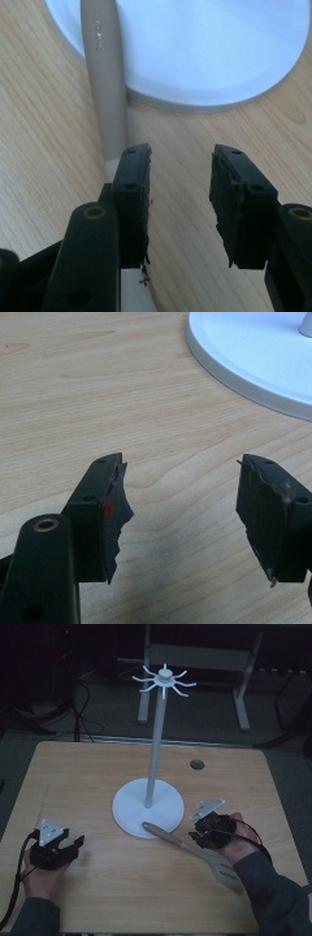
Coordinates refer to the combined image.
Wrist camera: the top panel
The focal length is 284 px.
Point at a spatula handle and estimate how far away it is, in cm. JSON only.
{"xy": [105, 78], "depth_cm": 16.6}
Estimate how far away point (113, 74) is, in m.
0.167
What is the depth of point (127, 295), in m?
0.161
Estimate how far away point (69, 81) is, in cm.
18.6
